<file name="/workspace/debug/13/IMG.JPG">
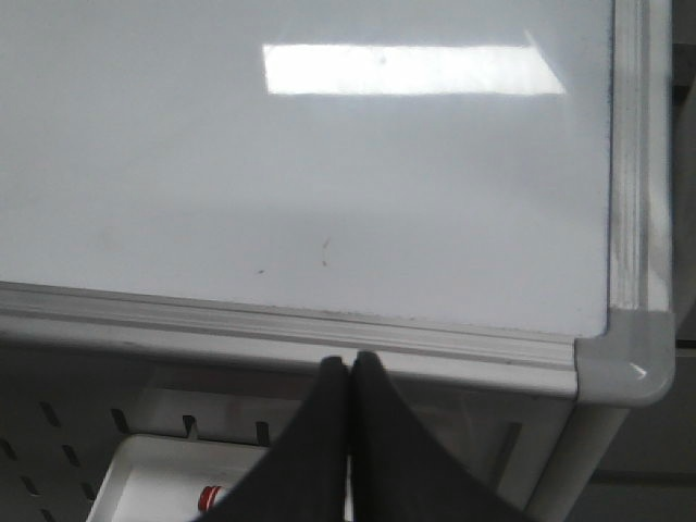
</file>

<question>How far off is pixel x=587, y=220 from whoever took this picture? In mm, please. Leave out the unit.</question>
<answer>188</answer>
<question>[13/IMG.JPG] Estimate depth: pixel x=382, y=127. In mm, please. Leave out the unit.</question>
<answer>197</answer>
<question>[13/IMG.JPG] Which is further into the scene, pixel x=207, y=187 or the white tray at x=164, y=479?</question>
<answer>white tray at x=164, y=479</answer>
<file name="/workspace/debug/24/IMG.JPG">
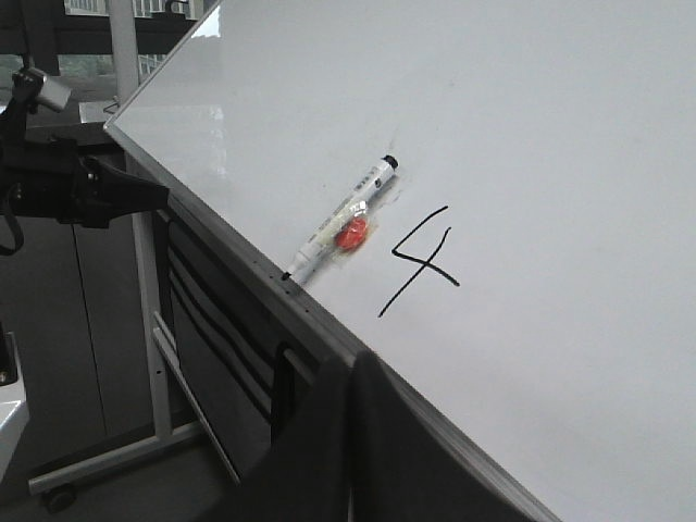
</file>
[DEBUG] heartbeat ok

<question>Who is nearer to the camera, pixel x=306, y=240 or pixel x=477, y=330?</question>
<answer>pixel x=477, y=330</answer>
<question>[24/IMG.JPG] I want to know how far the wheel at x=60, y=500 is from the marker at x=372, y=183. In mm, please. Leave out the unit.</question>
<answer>1273</answer>
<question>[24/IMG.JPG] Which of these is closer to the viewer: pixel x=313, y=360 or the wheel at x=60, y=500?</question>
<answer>pixel x=313, y=360</answer>
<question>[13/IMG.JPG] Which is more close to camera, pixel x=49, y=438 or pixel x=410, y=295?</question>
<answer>pixel x=410, y=295</answer>
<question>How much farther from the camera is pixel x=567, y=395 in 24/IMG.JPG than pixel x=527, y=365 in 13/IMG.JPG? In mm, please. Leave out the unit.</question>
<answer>97</answer>
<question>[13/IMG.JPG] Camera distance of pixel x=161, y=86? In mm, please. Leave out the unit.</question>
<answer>202</answer>
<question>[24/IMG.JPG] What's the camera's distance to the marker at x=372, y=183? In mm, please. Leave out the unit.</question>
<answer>422</answer>
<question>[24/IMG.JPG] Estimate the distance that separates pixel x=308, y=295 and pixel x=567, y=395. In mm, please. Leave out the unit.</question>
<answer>210</answer>
